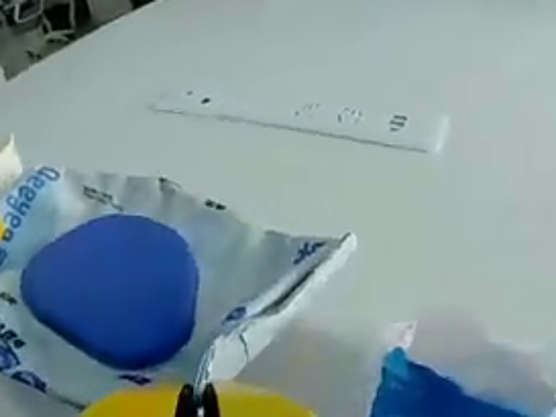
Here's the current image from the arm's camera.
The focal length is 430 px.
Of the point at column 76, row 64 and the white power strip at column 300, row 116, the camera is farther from the point at column 76, row 64.
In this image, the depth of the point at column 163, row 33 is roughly 27.7 in.
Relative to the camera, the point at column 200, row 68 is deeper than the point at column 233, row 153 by 6.6 in.
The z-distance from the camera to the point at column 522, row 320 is 8.2 in.
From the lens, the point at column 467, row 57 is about 18.0 in away.
